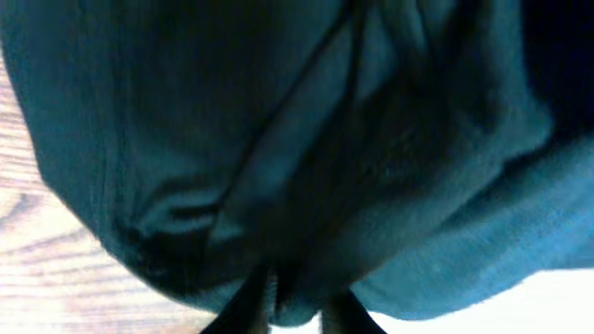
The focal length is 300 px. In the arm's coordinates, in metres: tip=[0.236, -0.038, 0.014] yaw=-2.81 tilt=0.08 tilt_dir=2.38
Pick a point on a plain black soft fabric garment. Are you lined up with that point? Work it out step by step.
Plain black soft fabric garment: at (318, 154)
Where the gripper would land: (294, 244)
Error right in the image ≈ 0.008 m
Error up in the image ≈ 0.031 m
Image right, in the arm's axes = (cos(yaw), sin(yaw)) = (cos(-2.81), sin(-2.81)) = (-0.946, -0.326)
Image up, in the arm's axes = (-sin(yaw), cos(yaw)) = (0.326, -0.946)
Move = error right * image right + error up * image up = 0.008 * (-0.946, -0.326) + 0.031 * (0.326, -0.946) = (0.003, -0.032) m
Goal = tip + move = (0.236, -0.038) + (0.003, -0.032) = (0.239, -0.070) m
Distance to move = sqrt(0.003^2 + (-0.032)^2) = 0.032 m
Lined up (within 0.02 m)? 0.032 >= 0.02, so no
